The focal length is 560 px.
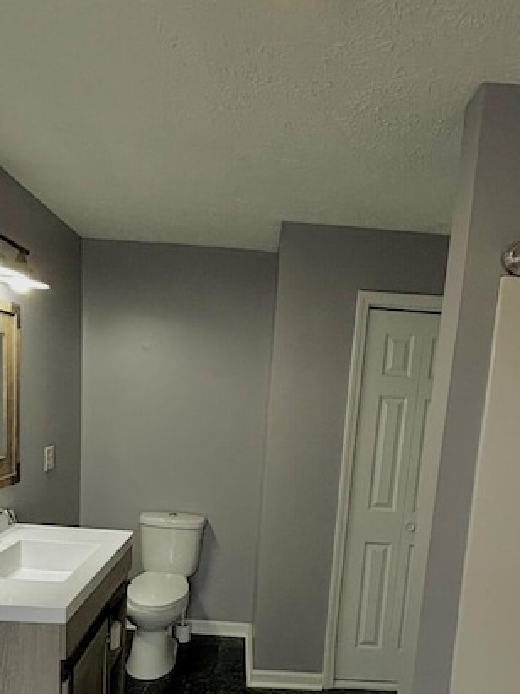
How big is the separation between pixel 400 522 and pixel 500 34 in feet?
6.85

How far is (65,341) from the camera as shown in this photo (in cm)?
310

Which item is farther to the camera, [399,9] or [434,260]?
[434,260]

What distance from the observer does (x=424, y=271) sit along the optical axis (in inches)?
112

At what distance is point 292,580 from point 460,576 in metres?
1.42

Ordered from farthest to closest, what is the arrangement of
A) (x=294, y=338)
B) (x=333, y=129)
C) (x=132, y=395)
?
(x=132, y=395) > (x=294, y=338) > (x=333, y=129)

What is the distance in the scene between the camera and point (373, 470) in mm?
2797

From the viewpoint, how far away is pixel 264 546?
2738 mm

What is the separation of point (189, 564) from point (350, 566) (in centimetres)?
97

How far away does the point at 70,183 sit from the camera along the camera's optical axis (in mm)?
2553

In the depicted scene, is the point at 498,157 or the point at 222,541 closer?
the point at 498,157

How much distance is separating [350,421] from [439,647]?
142 centimetres

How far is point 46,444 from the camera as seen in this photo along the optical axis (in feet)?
9.23

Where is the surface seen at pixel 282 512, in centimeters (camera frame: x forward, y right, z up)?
(275, 12, -87)

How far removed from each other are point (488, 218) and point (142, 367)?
2.27m

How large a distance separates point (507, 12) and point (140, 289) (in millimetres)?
2431

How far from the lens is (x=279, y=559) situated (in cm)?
271

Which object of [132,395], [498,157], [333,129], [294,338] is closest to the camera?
[498,157]

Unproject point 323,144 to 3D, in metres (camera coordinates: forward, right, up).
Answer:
(2.00, 0.21, 0.60)

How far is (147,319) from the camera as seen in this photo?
3.40 m

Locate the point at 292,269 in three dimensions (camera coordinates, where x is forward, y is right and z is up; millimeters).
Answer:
(2860, 163, 320)

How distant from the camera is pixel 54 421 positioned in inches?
116

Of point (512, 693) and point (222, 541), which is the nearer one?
point (512, 693)
